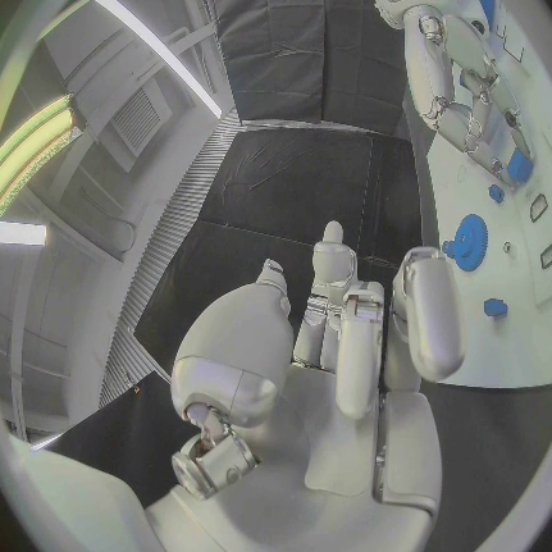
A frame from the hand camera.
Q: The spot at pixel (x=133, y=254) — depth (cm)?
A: 134.7 cm.
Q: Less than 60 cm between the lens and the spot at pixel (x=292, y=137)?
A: No.
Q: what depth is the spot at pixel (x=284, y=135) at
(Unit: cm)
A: 106.1 cm.
